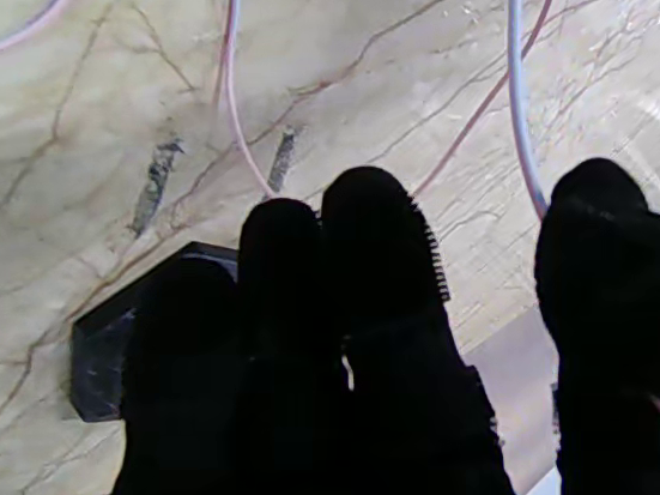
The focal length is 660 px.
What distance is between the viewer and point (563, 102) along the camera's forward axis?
0.41 m

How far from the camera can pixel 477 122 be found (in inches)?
14.14

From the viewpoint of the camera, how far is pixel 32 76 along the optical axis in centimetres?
19.6

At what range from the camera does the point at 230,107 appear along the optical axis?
9.63 inches

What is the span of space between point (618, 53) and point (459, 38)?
0.18m

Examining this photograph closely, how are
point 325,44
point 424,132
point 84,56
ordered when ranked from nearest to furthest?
point 84,56, point 325,44, point 424,132

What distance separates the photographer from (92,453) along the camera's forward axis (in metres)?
0.33

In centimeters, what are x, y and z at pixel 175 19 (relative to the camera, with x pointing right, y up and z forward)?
(-4.4, 6.8, 21.0)

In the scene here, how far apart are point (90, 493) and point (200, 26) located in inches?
9.73

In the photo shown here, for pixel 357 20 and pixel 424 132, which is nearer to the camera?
pixel 357 20

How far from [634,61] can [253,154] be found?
0.32 m

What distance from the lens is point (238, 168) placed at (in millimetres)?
267

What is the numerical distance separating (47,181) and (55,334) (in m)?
0.07

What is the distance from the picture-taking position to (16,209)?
221 mm

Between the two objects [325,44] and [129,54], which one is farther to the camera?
[325,44]

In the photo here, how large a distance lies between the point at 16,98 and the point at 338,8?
0.11 metres

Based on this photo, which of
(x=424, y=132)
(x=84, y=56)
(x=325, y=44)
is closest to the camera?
(x=84, y=56)

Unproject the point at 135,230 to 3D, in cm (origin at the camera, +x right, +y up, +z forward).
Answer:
(-6.8, 0.6, 25.7)

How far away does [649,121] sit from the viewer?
0.55 metres

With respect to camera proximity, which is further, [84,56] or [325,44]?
[325,44]

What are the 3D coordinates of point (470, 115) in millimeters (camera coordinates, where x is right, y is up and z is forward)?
(77, 72, 350)

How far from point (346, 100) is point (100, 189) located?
103 millimetres

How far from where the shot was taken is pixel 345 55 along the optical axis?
0.26 m
